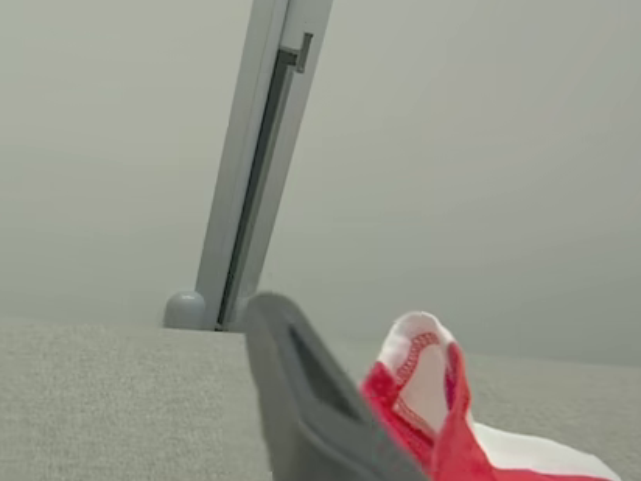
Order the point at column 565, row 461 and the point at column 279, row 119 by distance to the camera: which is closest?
The point at column 565, row 461
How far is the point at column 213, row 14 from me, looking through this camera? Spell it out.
Sixty-nine centimetres
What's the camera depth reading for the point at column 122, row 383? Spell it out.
Thirty-nine centimetres
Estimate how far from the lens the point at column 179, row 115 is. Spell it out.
Seventy-two centimetres
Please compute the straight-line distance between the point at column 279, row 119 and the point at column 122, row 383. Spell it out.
Forty-one centimetres
